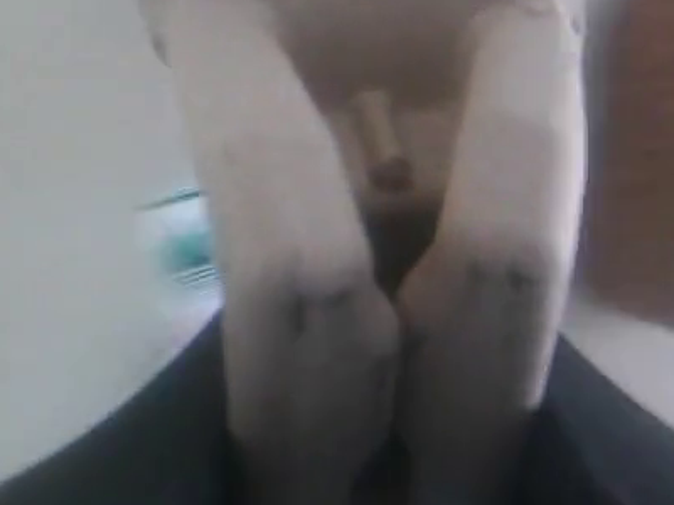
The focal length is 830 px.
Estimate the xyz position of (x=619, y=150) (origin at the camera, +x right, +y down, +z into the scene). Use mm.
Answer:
(111, -40, 320)

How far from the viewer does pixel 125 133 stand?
1.032ft

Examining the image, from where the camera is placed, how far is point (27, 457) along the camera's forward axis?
30.9 centimetres

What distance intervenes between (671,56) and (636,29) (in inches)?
1.08

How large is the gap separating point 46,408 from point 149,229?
2.83 inches

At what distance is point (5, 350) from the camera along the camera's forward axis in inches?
11.88

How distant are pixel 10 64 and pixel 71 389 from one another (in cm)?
11.8

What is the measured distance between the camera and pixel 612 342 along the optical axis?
429 millimetres

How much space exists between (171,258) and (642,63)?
0.650 feet

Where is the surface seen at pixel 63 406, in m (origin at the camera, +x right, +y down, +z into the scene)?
(-0.098, 0.055, 0.312)

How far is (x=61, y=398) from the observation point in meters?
0.312

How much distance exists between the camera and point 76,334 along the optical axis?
313 mm

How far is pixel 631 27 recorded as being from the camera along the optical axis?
0.323 metres

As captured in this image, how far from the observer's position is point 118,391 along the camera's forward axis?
32.2cm

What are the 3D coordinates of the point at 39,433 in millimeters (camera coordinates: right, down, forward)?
(-105, 63, 309)

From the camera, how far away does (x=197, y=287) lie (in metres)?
0.333

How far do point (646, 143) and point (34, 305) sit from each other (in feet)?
0.758

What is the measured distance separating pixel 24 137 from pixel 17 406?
3.71 inches
